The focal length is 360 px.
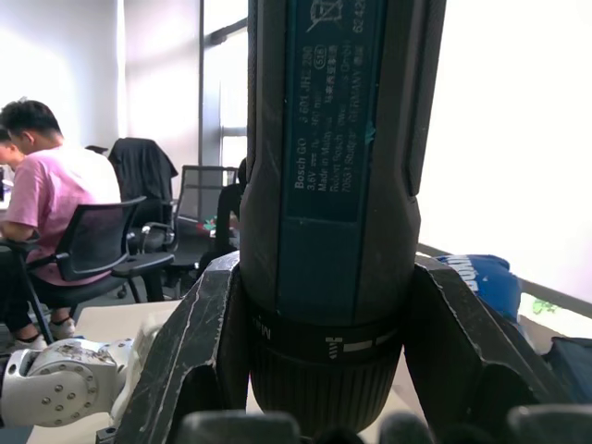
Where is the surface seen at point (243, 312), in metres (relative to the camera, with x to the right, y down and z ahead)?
(-0.012, 0.020, 0.076)

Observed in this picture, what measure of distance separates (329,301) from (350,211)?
0.018 meters

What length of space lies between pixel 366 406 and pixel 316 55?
0.073m

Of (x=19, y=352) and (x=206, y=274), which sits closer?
(x=206, y=274)

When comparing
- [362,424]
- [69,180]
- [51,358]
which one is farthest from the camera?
[69,180]

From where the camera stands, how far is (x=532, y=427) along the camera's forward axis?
4.9 cm

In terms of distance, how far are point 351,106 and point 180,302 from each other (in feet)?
0.154

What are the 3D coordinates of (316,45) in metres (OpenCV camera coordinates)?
(0.003, -0.028, 0.059)

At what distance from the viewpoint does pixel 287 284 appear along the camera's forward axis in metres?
0.069

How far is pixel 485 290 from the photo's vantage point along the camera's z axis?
0.600 meters

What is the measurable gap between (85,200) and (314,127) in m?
1.639

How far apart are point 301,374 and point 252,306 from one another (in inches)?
0.67

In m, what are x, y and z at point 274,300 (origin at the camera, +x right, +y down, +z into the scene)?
(-0.005, 0.016, 0.071)

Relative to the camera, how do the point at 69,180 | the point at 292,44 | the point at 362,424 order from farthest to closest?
the point at 69,180, the point at 362,424, the point at 292,44

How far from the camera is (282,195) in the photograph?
6.5 cm

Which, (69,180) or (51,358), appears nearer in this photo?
(51,358)

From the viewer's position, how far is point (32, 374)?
277 mm

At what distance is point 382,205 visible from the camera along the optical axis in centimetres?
6.4

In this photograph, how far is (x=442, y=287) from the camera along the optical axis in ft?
0.226

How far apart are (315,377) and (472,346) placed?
0.032 m

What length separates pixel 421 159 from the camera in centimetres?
6.6

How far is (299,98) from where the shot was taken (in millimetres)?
61

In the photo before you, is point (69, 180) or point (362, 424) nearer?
point (362, 424)
